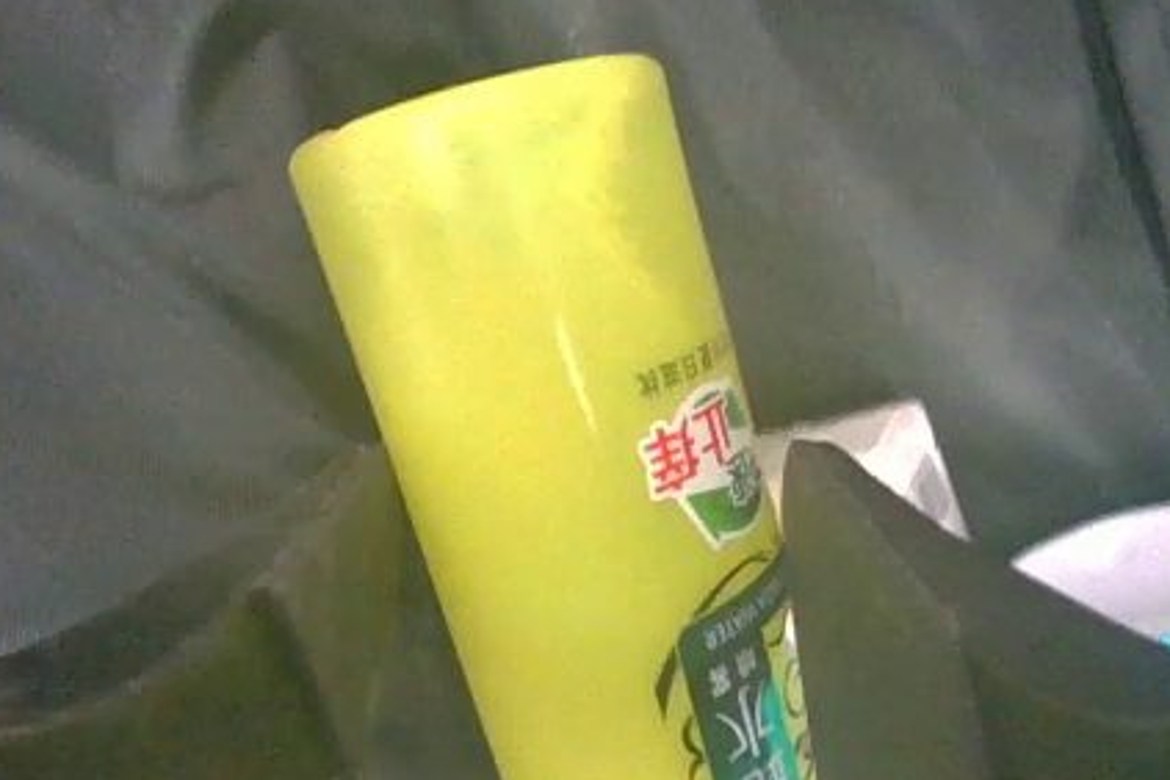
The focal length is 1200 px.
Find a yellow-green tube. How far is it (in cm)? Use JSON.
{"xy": [496, 200], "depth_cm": 12.1}
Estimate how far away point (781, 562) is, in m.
0.137
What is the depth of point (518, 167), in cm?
12.2
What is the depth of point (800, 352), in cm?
17.2
